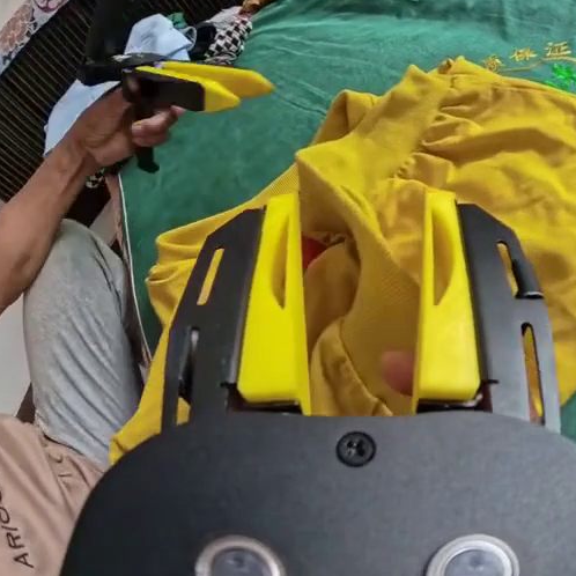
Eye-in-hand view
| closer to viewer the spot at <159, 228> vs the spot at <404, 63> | The spot at <404, 63> |
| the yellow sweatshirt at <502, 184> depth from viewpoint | 0.24m |
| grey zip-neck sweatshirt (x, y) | Not in this picture |
